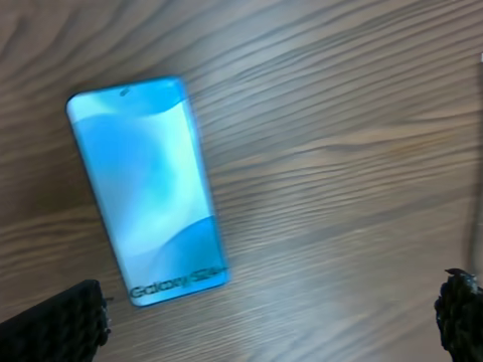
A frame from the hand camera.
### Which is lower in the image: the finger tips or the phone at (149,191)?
The finger tips are lower in the image.

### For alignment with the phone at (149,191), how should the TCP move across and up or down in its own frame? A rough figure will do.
Move 8 cm to the left and 3 cm down.

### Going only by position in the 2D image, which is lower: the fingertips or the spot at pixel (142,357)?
In the 2D image, the spot at pixel (142,357) appears lower than the fingertips.

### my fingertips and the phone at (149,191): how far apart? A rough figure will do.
About 15 cm straight-line.

